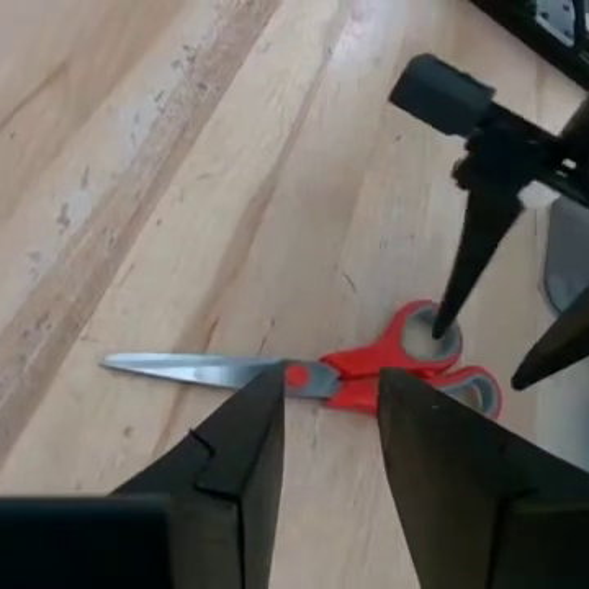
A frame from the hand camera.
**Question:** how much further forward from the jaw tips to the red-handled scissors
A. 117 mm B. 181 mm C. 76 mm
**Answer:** A.

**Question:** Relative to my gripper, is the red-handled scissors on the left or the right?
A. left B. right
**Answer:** B.

